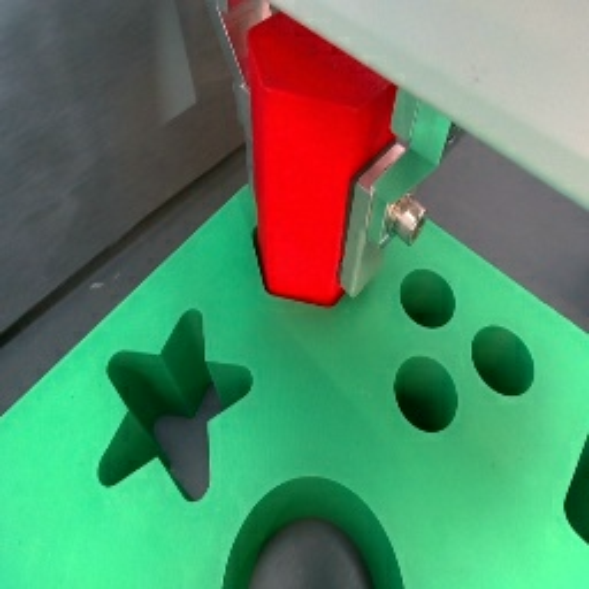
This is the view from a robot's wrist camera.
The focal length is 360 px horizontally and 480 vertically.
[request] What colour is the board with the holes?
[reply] The board with the holes is green.
[request] How far away from the viewer does the board at (277,440) sit? Answer in cm. Just the number.
[reply] 12.2
[request] Tell me how far into the scene the point at (491,380) sits, measured from the camera. Answer in cm. Just the number.
[reply] 15.1
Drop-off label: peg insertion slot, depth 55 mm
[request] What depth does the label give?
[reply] 55 mm
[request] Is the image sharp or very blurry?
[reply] Fairly sharp
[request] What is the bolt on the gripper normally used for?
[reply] Fastening parts together
[request] What depth does the camera see the point at (366,139) at? Answer in cm. Just the number.
[reply] 10.4
